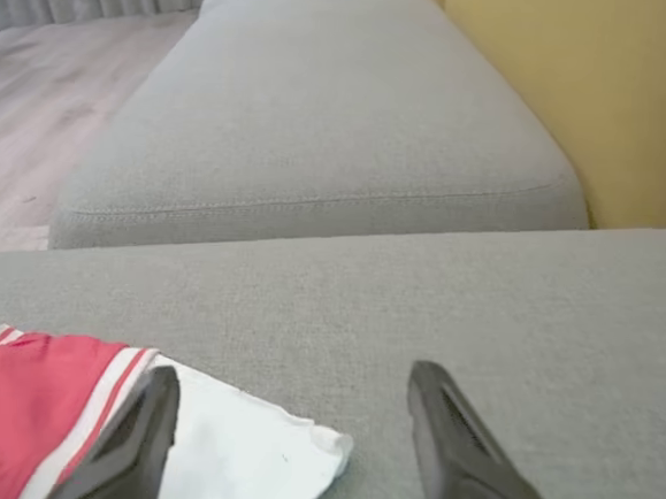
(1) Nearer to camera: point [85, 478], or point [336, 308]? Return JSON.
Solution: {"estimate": "point [85, 478]"}
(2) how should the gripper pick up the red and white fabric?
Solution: pinch a loose fold and lift gently
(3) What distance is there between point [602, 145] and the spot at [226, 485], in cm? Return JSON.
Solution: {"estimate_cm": 54.0}
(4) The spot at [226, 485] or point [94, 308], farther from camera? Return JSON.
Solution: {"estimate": "point [94, 308]"}
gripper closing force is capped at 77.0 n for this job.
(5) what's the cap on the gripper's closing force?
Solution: the closing force is capped at 77.0 n.
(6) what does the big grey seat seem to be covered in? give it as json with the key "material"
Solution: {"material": "woven fabric"}
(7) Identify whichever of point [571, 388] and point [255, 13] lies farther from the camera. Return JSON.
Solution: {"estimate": "point [255, 13]"}
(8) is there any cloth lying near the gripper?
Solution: yes, there's a piece of cloth by the left finger.
